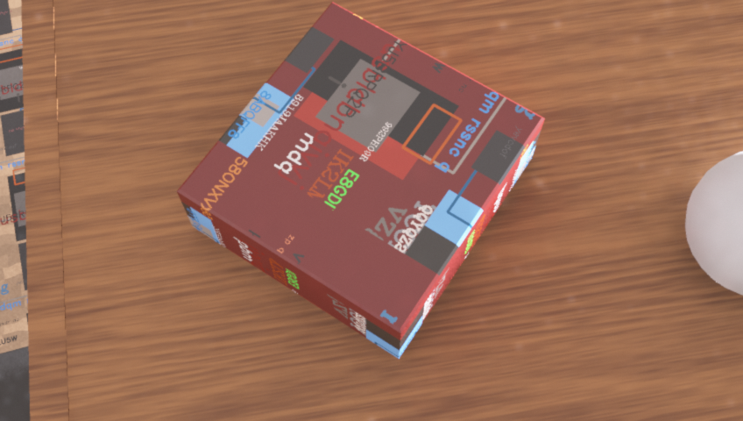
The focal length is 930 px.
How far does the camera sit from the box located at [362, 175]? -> 267 mm
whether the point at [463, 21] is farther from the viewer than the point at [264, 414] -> yes
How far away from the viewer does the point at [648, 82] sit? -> 312 mm
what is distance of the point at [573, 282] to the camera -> 283 mm
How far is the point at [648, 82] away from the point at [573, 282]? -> 77 mm
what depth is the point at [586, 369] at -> 272 mm
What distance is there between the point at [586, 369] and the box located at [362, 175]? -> 86 mm
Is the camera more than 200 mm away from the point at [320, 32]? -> yes
